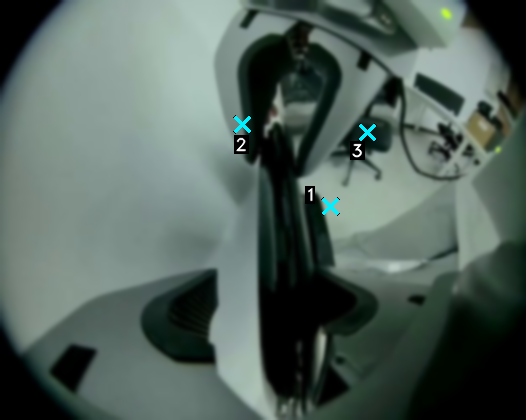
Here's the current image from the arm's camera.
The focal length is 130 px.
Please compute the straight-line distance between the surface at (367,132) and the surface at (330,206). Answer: ~68.0 cm
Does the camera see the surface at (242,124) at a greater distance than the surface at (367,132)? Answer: no
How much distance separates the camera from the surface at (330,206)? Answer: ~107.1 cm
